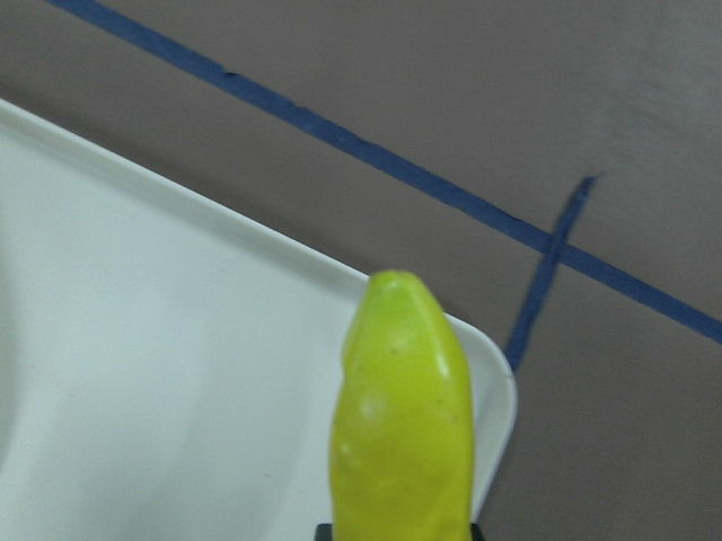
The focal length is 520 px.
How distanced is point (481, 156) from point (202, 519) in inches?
8.22

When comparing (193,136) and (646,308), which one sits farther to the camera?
(646,308)

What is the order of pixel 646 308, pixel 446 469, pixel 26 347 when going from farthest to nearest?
pixel 646 308 > pixel 26 347 > pixel 446 469

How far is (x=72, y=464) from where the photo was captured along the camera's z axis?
0.722 ft

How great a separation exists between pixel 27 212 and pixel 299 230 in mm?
113

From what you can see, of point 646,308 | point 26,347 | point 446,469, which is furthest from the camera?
point 646,308

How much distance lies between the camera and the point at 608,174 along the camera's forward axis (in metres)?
0.264

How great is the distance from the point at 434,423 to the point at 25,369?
0.598ft

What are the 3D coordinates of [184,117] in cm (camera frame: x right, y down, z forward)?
(-7.8, -6.9, 23.2)

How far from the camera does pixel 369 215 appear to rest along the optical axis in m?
0.245

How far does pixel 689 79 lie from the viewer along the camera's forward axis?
270 mm

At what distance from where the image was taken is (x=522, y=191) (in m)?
0.257

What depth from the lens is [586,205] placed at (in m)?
0.262

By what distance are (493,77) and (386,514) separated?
213mm

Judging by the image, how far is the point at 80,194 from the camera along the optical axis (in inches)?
8.71

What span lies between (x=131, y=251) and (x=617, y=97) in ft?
0.803

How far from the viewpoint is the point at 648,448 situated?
26.6cm

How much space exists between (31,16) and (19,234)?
0.309 feet

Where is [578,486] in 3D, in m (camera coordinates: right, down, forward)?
(0.107, 0.105, 0.259)

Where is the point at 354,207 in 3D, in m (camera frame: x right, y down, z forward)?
(-0.003, -0.030, 0.243)

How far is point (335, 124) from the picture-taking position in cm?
24.3

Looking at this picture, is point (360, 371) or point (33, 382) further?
point (33, 382)
